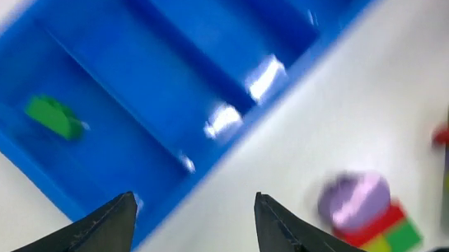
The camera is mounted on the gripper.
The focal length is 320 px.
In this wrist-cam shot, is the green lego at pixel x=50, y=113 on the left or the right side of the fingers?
Left.
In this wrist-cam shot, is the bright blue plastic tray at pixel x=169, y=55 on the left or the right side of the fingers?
Left.
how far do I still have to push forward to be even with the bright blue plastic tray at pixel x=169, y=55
Around 8.3 inches.
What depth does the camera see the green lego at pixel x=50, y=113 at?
Around 11.7 inches.
